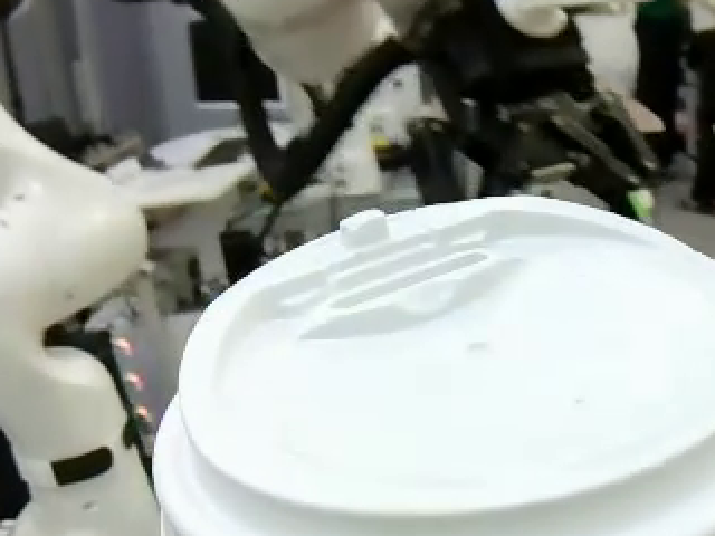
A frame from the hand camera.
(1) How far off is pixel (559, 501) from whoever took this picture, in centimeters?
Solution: 7.1 cm.
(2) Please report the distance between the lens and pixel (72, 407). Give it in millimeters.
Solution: 669 mm.
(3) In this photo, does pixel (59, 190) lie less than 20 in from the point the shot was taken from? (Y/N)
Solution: N.
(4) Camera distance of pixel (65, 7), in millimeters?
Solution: 4780 mm.
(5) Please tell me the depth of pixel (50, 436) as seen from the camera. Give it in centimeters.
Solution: 66.6 cm.
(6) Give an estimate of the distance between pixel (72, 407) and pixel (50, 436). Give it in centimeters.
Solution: 3.3 cm.
